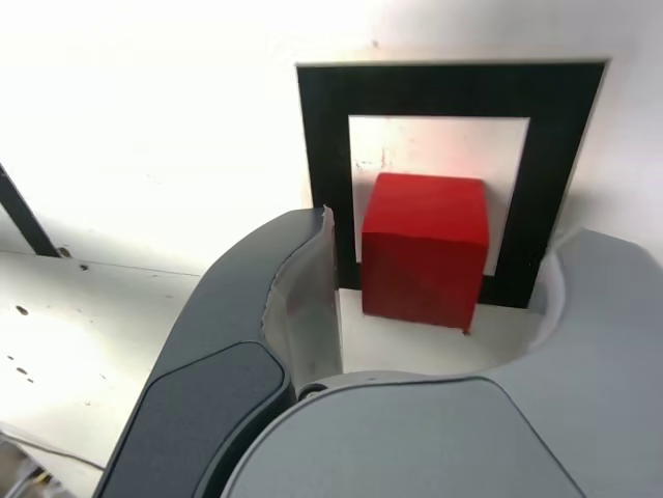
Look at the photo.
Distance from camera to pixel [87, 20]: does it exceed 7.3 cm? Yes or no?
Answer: Yes
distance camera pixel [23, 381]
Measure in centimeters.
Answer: 39.8 cm
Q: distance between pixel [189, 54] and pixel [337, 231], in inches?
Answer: 3.6 in
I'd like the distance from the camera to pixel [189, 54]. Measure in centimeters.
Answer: 14.8 cm
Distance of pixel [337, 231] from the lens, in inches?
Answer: 7.2 in
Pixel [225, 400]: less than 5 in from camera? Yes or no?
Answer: Yes
